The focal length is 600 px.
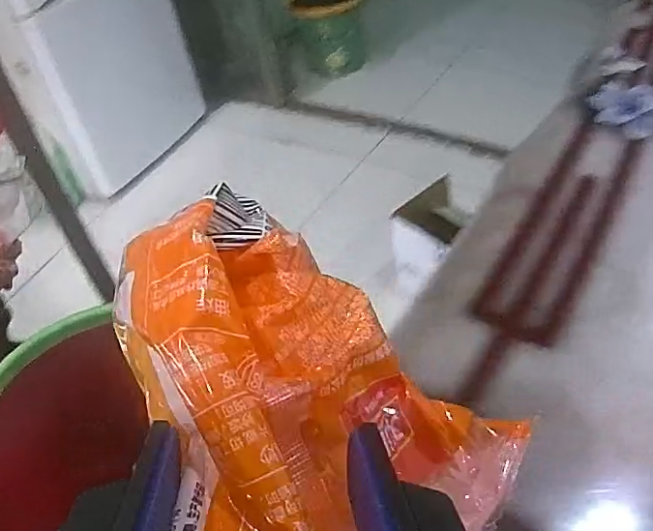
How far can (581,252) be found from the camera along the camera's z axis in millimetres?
272

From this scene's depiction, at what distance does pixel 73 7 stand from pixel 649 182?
1432 mm

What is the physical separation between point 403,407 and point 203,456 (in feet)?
0.144

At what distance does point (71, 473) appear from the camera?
0.421 meters

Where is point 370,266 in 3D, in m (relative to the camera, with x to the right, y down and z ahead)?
(0.096, 0.002, 1.310)

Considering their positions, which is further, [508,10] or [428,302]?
[508,10]

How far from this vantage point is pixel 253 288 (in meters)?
0.118

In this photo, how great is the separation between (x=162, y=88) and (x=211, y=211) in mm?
1692

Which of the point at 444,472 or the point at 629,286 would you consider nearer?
the point at 444,472

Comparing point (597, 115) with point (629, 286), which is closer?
point (629, 286)

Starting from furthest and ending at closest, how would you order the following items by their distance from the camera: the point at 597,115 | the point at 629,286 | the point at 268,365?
the point at 597,115 → the point at 629,286 → the point at 268,365

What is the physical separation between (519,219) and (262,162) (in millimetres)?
1400

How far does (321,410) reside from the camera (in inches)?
4.49

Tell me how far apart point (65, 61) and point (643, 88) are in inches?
54.37

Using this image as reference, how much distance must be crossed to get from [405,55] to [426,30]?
21.8 cm

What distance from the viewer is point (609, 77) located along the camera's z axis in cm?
37.8

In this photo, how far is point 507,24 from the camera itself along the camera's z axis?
2.053 m

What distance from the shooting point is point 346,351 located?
0.392 feet

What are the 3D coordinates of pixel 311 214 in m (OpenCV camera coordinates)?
(-0.035, -0.126, 1.460)

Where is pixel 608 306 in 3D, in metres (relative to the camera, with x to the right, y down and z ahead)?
(0.129, 0.017, 0.249)

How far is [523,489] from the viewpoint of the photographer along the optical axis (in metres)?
0.199

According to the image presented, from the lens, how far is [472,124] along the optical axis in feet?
5.326

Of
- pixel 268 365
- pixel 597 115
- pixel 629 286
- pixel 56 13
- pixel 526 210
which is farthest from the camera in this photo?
pixel 56 13
